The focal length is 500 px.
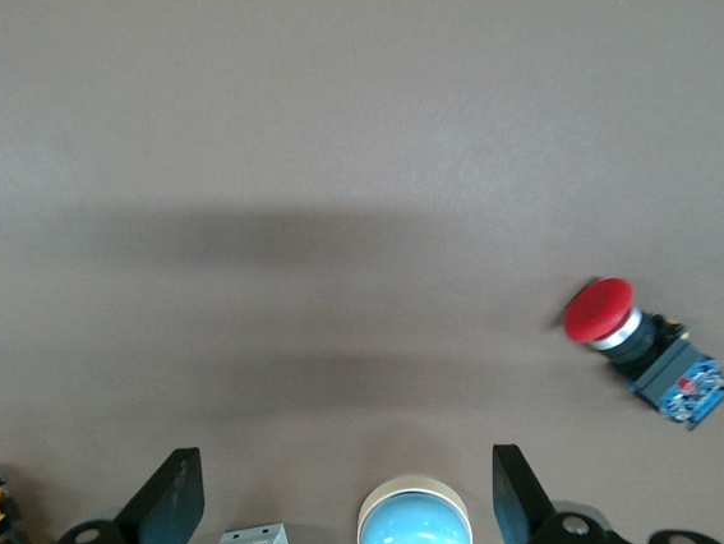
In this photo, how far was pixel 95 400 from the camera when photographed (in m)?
0.28

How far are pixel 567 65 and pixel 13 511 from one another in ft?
1.27

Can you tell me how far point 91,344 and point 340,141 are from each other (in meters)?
0.17

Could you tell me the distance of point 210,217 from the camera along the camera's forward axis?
0.26m

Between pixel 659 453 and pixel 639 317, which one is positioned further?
pixel 659 453

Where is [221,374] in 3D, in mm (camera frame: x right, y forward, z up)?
(-77, 272, -56)

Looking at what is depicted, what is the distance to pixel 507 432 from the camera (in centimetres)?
26.8

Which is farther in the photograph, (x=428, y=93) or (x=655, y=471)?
(x=655, y=471)

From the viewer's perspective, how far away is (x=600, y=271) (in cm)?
25.2

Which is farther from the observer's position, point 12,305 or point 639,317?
point 12,305

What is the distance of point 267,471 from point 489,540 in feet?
0.44

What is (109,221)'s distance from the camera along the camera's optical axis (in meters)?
0.26

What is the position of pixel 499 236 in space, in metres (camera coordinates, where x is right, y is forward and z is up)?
(0.071, 0.253, 0.018)

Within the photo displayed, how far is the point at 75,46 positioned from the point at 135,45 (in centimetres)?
3.1

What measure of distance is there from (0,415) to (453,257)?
0.27 m

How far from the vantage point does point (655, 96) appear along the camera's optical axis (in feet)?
0.78

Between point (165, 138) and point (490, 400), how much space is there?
0.721 ft

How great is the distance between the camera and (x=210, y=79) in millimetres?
250

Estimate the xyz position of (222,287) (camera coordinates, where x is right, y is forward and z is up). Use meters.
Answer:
(-0.074, 0.265, -0.008)

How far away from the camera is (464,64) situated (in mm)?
242

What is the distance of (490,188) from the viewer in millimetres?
250
